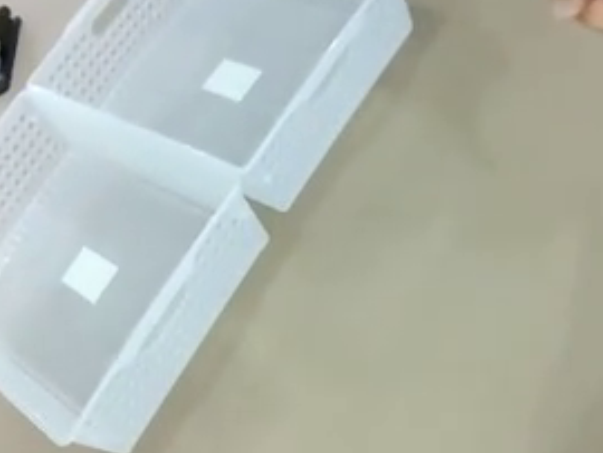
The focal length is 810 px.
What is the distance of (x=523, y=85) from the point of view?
1.898 feet

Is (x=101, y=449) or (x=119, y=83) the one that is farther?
(x=119, y=83)

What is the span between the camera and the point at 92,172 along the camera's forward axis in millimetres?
720

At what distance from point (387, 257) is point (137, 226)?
22.5 cm

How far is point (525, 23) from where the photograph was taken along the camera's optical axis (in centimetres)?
60.7

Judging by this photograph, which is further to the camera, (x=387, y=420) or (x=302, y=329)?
(x=302, y=329)

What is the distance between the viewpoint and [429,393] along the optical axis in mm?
493

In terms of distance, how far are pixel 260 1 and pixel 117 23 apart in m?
0.138

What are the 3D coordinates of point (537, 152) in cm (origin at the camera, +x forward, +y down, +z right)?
(54.5, -5.2, 16.2)

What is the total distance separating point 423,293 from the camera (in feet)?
1.736

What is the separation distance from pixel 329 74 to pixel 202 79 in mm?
185

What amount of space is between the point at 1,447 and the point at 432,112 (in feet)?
1.417

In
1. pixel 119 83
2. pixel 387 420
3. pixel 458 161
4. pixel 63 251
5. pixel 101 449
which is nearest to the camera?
pixel 387 420

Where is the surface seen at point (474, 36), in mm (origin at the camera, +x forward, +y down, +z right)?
(621, -151, 135)

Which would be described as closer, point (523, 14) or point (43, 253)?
point (523, 14)

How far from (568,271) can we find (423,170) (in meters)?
0.135

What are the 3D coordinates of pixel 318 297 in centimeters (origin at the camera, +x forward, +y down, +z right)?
(56.1, 4.9, 1.1)

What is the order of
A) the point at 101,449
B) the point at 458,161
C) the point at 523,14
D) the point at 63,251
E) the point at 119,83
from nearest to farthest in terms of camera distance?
the point at 101,449 → the point at 458,161 → the point at 523,14 → the point at 63,251 → the point at 119,83

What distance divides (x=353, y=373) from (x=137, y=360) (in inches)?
5.57

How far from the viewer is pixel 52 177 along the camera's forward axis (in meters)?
0.742

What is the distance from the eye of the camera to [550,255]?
1.654 ft

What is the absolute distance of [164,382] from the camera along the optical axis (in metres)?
0.562

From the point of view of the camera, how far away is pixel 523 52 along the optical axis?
0.594 m
